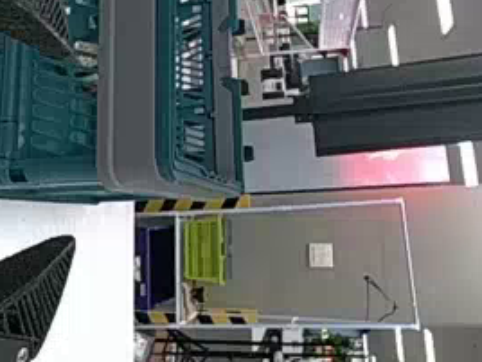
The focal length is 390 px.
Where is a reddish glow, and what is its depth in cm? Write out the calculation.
Pixel: (409, 166)
Edge pixels: (341, 169), (447, 164)
Size in the image = √((447 - 341)² + (169 - 164)²) = 106 px
Physical size ≈ 58.4 cm
Distance = focal length × physical size / size in the image = 390 × 58.4 / 106 = 214.9 cm
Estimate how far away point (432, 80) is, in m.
1.465
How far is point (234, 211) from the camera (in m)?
2.041
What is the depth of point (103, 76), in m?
0.290
